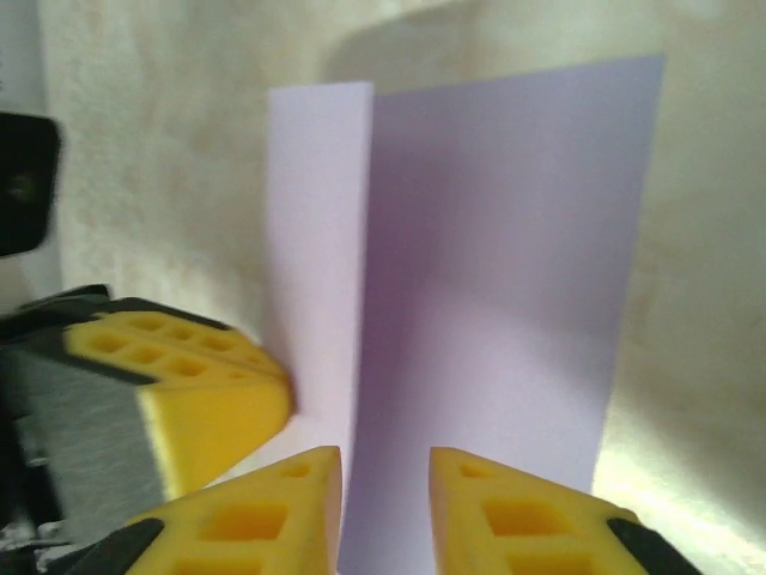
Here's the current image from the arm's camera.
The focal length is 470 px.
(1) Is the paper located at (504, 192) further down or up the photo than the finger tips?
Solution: In the photo, the paper located at (504, 192) appears further up.
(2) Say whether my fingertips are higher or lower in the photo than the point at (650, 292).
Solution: In the photo, the fingertips appear lower than the point at (650, 292).
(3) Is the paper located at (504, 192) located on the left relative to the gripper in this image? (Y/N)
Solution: N.
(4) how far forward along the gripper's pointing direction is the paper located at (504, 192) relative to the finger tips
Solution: 48 millimeters more.
